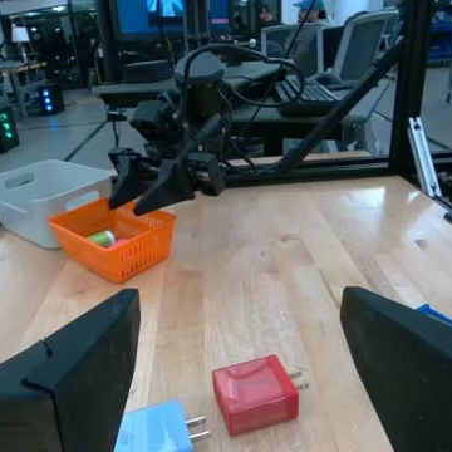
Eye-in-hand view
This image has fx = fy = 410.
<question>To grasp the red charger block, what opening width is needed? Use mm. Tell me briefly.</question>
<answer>Roughly 57 mm.</answer>
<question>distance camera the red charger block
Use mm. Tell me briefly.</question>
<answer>Approximately 303 mm.</answer>
